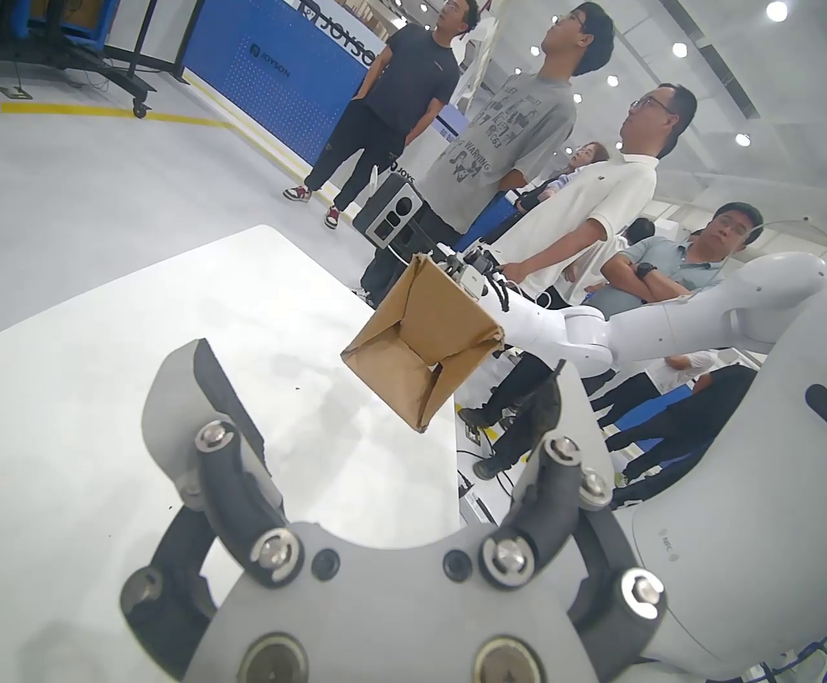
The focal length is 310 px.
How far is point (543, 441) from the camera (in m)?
0.081
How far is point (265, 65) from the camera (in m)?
2.434
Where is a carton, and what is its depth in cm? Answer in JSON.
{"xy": [418, 343], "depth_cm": 21.8}
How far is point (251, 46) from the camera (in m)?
2.366
